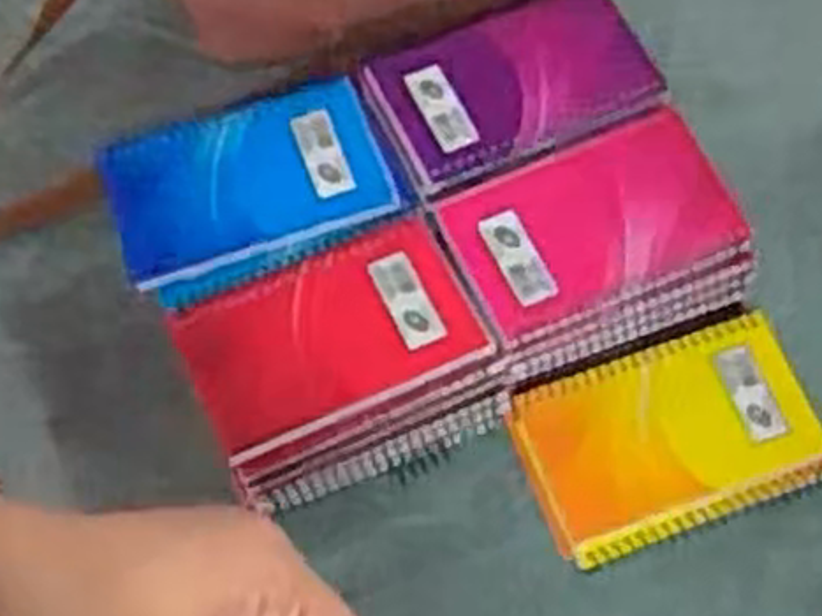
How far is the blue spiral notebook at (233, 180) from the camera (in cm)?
65.1
